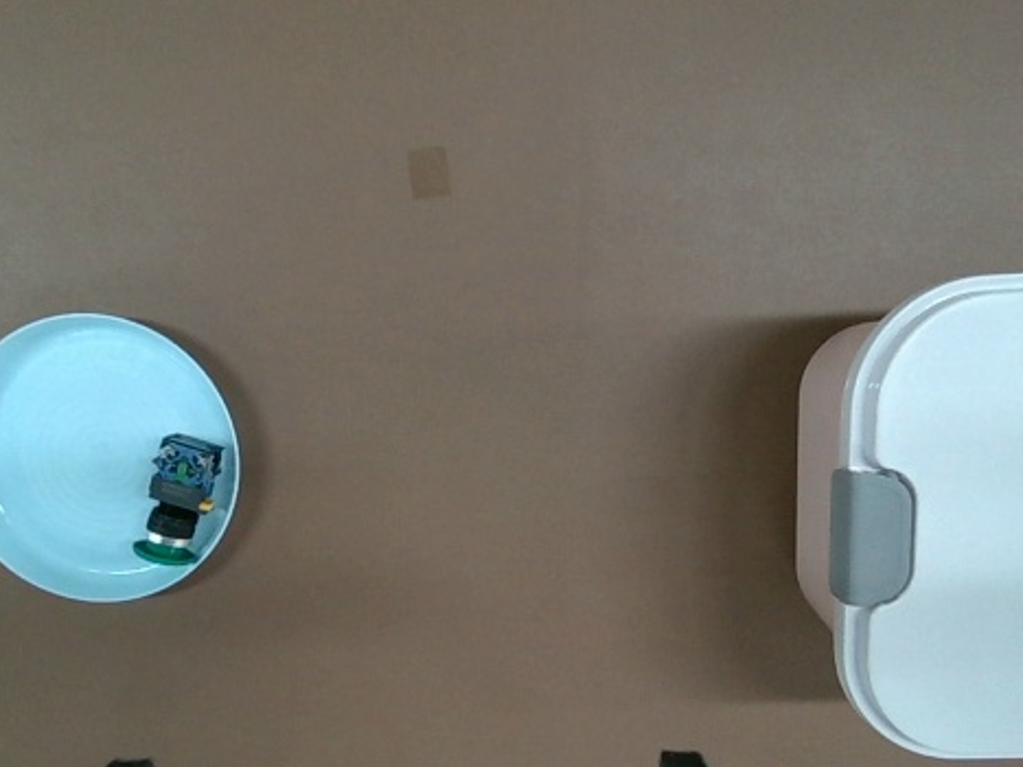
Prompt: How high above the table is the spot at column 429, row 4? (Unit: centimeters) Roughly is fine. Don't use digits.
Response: zero centimetres

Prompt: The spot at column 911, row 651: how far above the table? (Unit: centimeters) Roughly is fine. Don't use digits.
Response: fifteen centimetres

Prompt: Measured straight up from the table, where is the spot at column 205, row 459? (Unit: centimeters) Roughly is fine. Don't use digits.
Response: three centimetres

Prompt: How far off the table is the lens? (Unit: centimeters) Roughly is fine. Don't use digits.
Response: fifty-four centimetres

